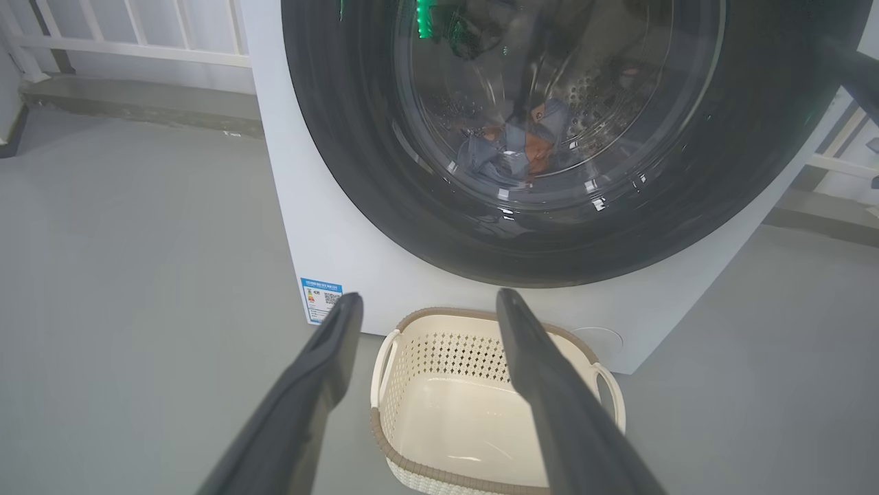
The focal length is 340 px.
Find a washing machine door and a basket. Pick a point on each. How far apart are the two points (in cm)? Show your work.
Washing machine door: pixel (344, 137), depth ≈ 34.6 cm
Basket: pixel (446, 344), depth ≈ 52.7 cm
Offset in the image plane ≈ 29.0 cm
Depth offset = 52.7 − 34.6 = 18.1 cm
Total distance = √(offset in the image plane² + depth offset²) = √(29.0² + 18.1²) = 34.2 cm
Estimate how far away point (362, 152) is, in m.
0.355
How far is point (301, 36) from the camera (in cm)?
30.0
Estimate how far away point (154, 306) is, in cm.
58.7
